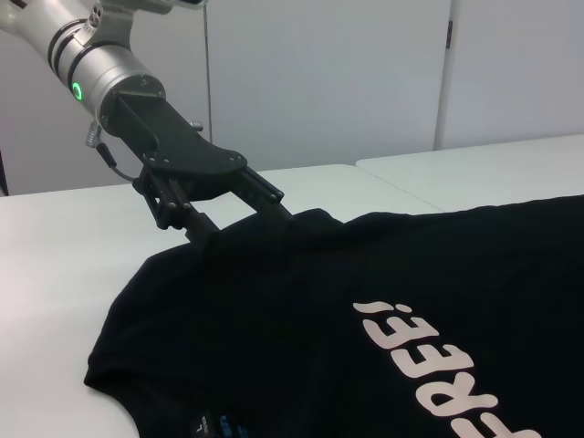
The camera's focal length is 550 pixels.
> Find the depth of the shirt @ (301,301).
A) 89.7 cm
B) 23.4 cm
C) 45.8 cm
C
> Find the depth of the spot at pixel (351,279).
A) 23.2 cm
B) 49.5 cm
B
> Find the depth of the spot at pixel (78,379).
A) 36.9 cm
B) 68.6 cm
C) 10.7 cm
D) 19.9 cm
A
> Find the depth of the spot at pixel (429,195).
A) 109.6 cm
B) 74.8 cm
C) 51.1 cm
B
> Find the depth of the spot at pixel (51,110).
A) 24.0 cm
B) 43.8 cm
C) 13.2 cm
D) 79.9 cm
D
